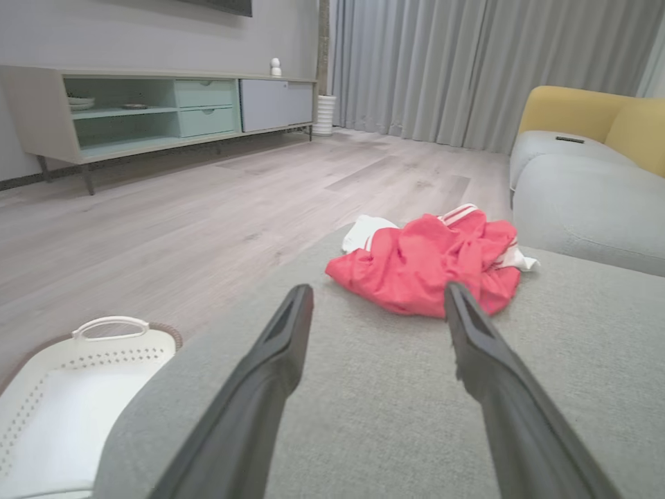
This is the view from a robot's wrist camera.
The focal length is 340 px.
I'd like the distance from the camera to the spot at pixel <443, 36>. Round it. 331 cm
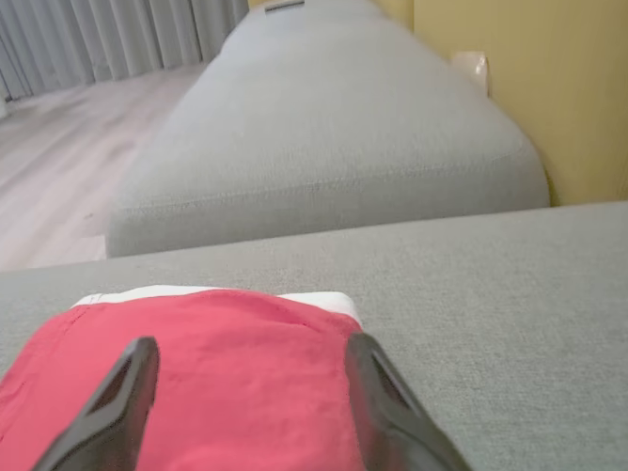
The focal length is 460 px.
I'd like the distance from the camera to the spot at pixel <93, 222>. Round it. 138 cm
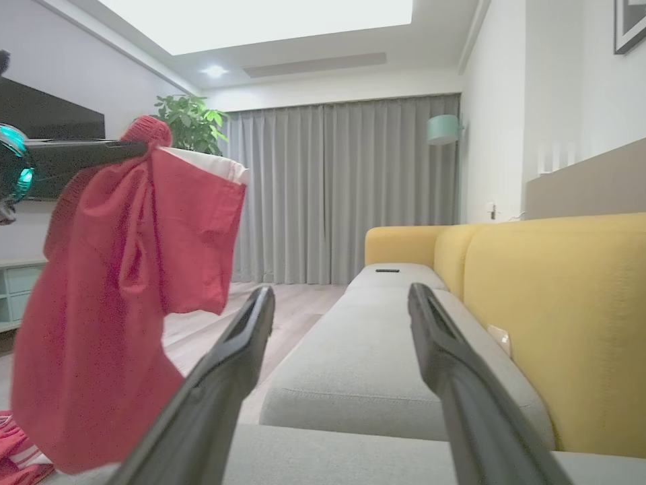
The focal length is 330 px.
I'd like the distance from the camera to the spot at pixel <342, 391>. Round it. 63 cm
